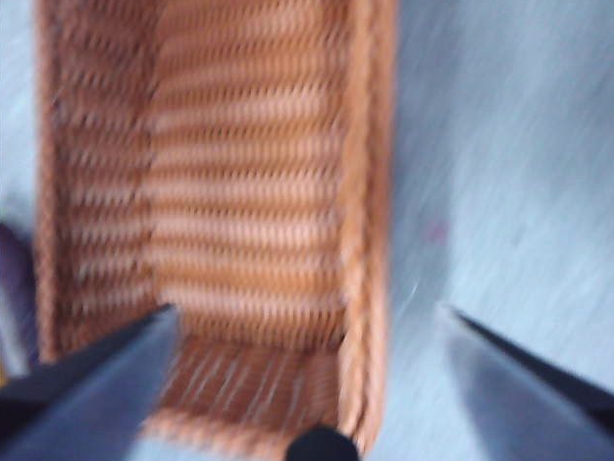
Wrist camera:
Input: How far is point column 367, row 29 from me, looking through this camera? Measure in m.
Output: Approximately 0.180 m.
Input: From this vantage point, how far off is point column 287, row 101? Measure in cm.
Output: It's about 24.8 cm away.
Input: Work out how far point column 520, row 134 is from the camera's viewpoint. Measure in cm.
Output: The camera is 20.8 cm from point column 520, row 134.
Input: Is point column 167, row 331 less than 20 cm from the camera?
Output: yep
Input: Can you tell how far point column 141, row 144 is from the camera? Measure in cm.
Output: I'd estimate 27.4 cm.
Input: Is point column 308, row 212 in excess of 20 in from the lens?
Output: nope
